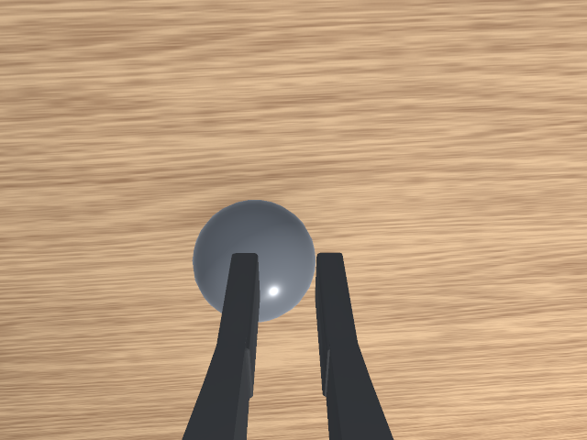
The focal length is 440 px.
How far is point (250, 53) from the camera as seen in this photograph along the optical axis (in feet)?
0.588

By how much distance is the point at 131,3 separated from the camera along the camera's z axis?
16.8cm

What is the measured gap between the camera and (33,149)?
7.91 inches

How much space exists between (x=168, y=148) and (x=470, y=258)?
17.4 centimetres

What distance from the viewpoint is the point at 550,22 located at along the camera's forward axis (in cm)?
17.5

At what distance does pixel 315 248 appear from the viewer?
0.239 metres

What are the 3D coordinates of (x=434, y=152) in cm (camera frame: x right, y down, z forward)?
(6.8, -3.2, 20.7)

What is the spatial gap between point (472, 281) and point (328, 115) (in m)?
0.139

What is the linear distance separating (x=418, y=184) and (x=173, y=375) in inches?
8.08

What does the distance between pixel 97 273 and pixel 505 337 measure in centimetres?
25.9

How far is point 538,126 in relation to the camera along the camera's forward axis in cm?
20.1

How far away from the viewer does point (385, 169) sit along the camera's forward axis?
212mm

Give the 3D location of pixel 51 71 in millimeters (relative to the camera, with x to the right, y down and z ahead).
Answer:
(-98, -61, 181)

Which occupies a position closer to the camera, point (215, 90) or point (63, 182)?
point (215, 90)

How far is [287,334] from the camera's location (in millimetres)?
277
